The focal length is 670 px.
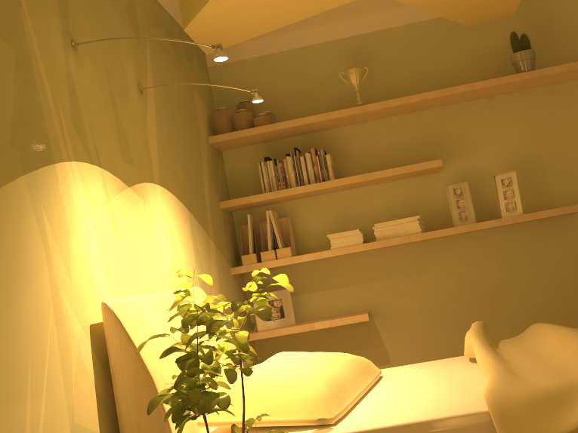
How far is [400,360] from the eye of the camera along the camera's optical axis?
4083 millimetres

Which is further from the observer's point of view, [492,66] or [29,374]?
[492,66]

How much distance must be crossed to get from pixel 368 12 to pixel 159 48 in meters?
1.45

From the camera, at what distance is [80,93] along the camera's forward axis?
2.36 metres

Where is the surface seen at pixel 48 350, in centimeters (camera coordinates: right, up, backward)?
(-65, -36, -184)

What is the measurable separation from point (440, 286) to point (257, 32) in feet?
6.08

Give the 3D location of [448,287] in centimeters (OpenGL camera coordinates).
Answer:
(98, -43, -406)

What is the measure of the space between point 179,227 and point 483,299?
1958 mm

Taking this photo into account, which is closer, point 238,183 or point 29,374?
point 29,374

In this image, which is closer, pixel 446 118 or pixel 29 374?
pixel 29 374

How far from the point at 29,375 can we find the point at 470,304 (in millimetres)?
2907

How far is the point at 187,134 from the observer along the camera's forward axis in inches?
142

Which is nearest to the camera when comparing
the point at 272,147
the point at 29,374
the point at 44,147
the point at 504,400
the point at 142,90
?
the point at 29,374

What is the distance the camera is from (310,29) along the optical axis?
14.1 ft

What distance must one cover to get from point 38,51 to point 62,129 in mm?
246

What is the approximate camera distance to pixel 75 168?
2215 millimetres

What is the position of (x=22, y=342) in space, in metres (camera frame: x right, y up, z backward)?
(-0.67, -0.32, -1.73)

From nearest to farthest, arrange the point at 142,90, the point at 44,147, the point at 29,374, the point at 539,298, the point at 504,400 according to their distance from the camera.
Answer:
1. the point at 29,374
2. the point at 504,400
3. the point at 44,147
4. the point at 142,90
5. the point at 539,298

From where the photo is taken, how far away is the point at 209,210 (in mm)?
3761

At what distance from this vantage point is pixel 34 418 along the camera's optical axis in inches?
67.5

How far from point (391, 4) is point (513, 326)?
82.8 inches

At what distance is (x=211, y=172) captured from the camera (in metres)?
3.98

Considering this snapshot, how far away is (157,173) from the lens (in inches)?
118
